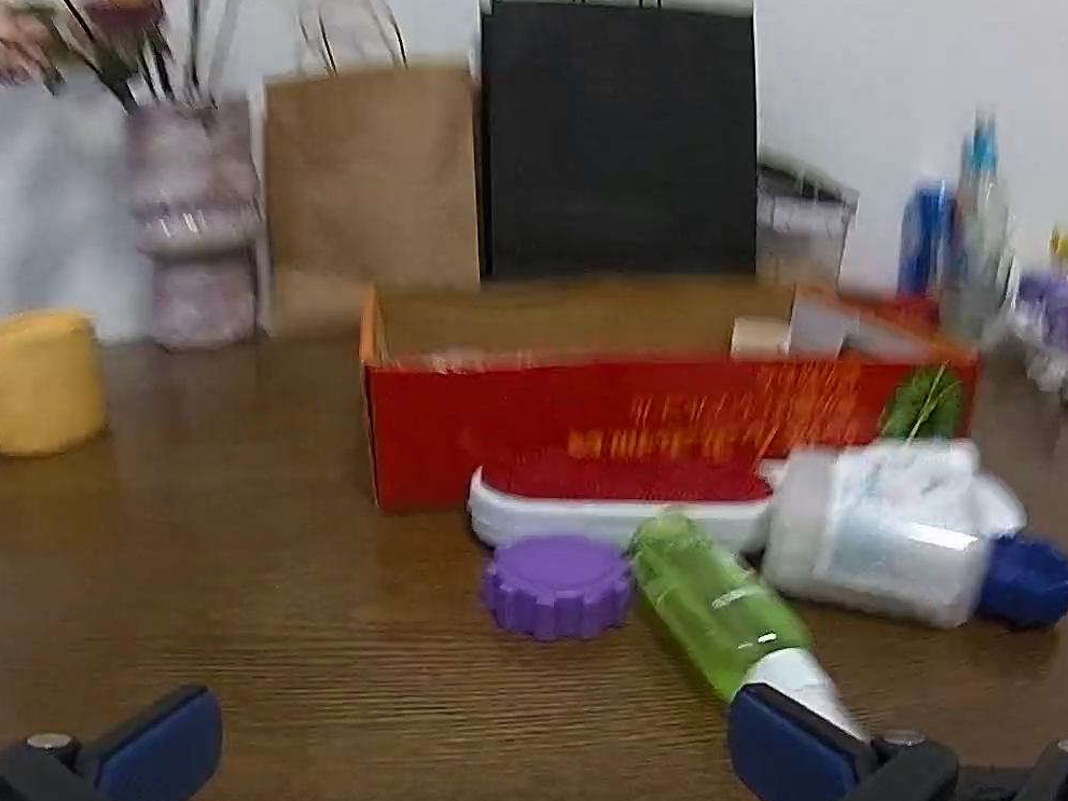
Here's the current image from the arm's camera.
1. Is the purple toothed lid narrow enough relative to a 21 mm gripper opening?
no
2. Does moving the black bag @ (621, 111) to where the purple toothed lid is mean moving it farther from the camera or closer to the camera?
closer
3. To get to the purple toothed lid, does the orange cardboard box @ (597, 369) need to travel up or down in the frame?
down
4. Is the brown bag @ (370, 150) closer to the camera or farther from it than the orange cardboard box @ (597, 369)?
farther
5. right or left: to end up in the horizontal centre of the frame, which way does the yellow mug move?
right
